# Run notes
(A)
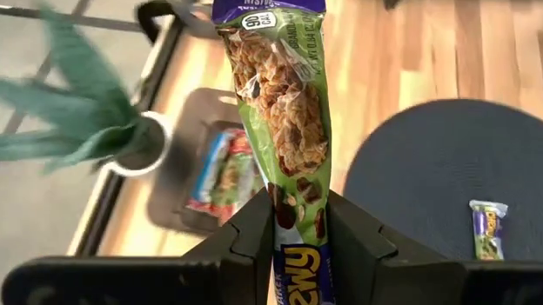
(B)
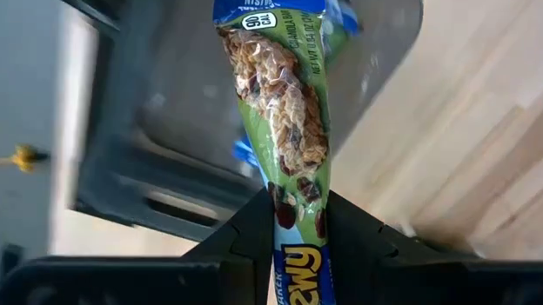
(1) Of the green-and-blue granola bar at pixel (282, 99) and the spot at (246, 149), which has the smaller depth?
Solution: I'd say the green-and-blue granola bar at pixel (282, 99).
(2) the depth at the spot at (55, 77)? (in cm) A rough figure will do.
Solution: I'd estimate 23 cm.
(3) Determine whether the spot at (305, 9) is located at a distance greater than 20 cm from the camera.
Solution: no
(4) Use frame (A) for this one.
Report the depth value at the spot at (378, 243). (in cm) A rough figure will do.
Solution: The depth is 6 cm.
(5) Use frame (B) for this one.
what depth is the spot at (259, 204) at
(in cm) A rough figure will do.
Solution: 9 cm.
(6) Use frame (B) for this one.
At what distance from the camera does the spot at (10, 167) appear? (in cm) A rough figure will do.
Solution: That's 28 cm.
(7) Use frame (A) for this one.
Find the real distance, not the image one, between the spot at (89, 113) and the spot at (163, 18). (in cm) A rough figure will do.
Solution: Estimated: 32 cm.
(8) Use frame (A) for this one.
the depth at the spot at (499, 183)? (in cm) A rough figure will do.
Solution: It's about 39 cm away.
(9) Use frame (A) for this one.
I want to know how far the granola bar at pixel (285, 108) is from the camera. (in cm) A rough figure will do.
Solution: Looks like 9 cm.
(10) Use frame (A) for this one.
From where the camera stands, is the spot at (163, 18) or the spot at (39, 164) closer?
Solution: The nearer one is the spot at (163, 18).
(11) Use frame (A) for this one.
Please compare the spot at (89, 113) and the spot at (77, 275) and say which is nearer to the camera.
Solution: The spot at (77, 275), by the look of it.
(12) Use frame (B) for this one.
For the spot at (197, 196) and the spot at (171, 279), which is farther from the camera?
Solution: The spot at (197, 196) is more distant.
